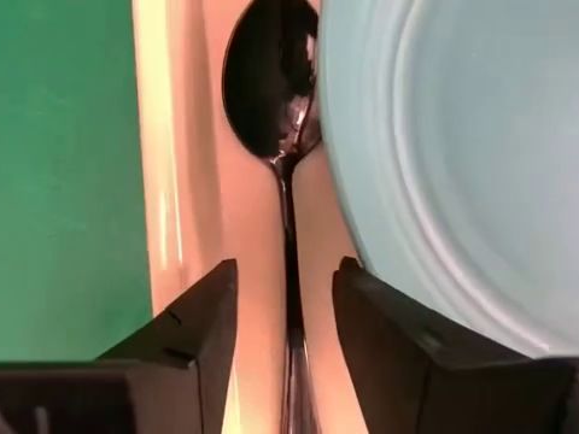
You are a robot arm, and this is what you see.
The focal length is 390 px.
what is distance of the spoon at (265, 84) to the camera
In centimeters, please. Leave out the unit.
13
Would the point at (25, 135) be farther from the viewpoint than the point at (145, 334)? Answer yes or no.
Yes
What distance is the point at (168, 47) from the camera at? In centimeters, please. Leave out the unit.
12
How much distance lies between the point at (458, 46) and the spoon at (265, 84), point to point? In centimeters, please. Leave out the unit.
7
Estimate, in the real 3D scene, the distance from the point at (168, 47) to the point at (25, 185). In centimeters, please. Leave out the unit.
7
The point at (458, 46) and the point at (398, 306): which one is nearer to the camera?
point at (398, 306)
